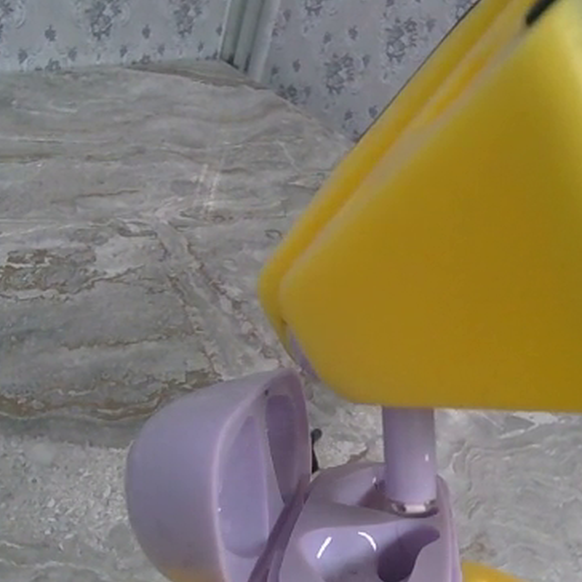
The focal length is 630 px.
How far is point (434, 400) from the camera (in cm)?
6.2
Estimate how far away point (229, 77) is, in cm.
68.6
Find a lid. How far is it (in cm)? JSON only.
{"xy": [216, 461], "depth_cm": 5.9}
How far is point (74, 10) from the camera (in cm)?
57.2
